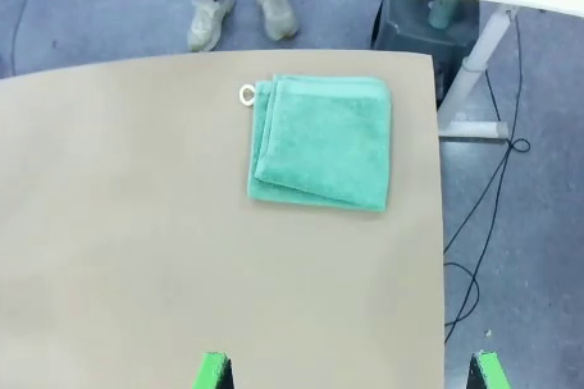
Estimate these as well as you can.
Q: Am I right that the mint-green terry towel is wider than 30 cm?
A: no
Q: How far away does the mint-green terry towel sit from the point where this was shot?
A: 58.2 cm
